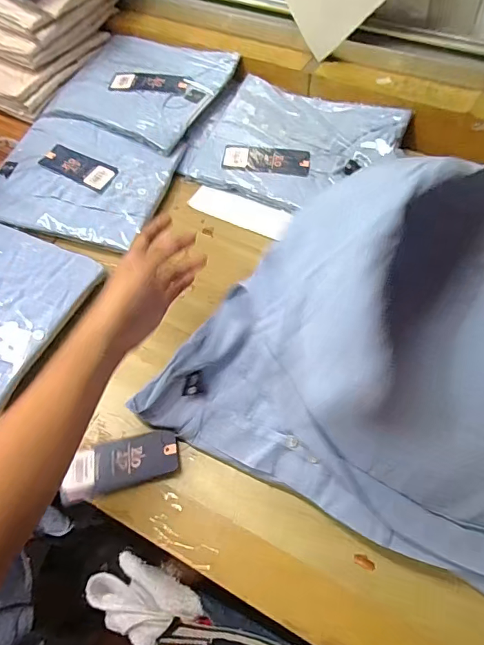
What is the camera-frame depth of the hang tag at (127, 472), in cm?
44.1
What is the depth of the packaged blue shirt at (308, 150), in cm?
63.1
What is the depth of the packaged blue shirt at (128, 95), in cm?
67.9
